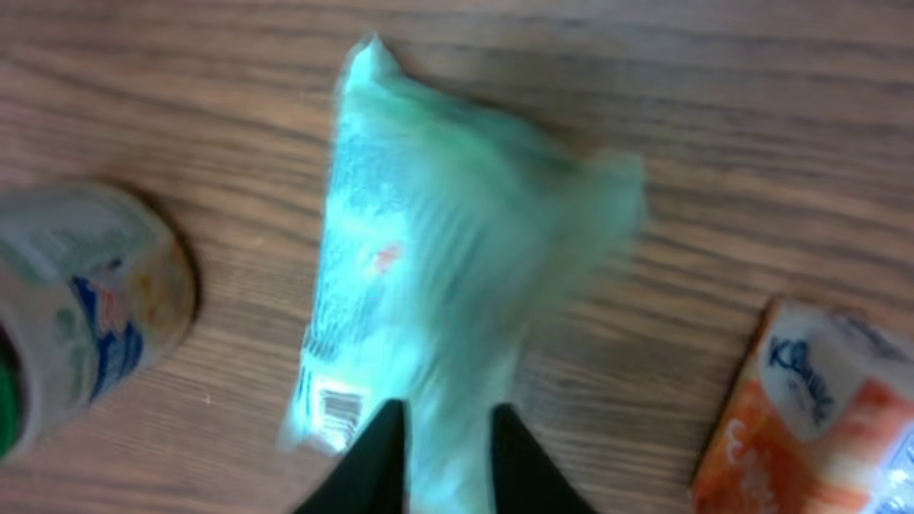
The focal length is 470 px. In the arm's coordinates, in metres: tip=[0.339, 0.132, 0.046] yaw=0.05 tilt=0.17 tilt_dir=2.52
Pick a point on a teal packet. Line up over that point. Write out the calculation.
Teal packet: pixel (474, 220)
Going straight down, the gripper lands at: (475, 317)
Gap right in the picture ≈ 0.000 m
Gap up in the picture ≈ 0.030 m
Picture right, in the arm's axes = (cos(yaw), sin(yaw)) = (cos(0.05), sin(0.05)) = (0.999, 0.050)
Picture up, in the arm's axes = (-sin(yaw), cos(yaw)) = (-0.050, 0.999)
Move = gap right * picture right + gap up * picture up = 0.000 * (0.999, 0.050) + 0.030 * (-0.050, 0.999) = (-0.002, 0.030) m
New position = tip + move = (0.339, 0.132) + (-0.002, 0.030) = (0.337, 0.162) m
Length of the move = sqrt((-0.002)^2 + 0.030^2) = 0.030 m
Lined up already (within 0.02 m)? 0.030 >= 0.02, so no
